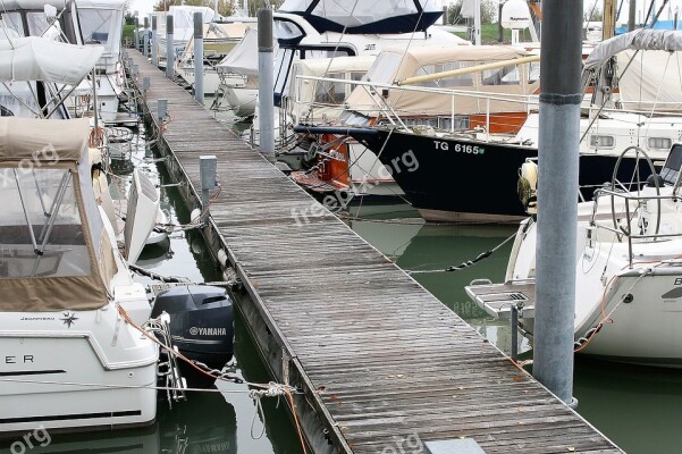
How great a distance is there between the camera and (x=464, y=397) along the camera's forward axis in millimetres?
7892

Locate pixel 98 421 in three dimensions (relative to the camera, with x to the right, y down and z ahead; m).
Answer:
(-1.88, 1.51, 8.48)

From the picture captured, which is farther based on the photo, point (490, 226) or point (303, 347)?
point (490, 226)

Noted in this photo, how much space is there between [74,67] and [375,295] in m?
5.20

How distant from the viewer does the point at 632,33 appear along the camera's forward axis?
1154 cm

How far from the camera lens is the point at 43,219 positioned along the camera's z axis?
8459 millimetres

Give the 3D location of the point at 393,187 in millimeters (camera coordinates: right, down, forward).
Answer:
(914, -685, 18898)

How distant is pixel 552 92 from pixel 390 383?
2523 mm

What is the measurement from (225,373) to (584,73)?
18.2ft

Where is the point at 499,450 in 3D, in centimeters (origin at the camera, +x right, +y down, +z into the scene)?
(104, 145, 702)

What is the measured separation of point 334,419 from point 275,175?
10666mm

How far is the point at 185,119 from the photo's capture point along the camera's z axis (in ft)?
87.9

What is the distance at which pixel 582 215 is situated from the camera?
11226 millimetres

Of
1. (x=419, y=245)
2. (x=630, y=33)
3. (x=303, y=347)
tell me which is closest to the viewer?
(x=303, y=347)

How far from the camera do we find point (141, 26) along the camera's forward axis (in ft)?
245

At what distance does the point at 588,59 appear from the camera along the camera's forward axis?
12292 millimetres

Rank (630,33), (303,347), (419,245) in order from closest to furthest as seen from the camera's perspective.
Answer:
(303,347)
(630,33)
(419,245)

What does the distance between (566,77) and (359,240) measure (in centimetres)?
602

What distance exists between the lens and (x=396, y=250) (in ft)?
55.4

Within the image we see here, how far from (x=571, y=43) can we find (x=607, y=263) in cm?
284

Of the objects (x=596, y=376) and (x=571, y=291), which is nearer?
(x=571, y=291)

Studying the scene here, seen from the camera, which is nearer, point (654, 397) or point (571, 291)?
point (571, 291)

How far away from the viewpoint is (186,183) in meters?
18.5
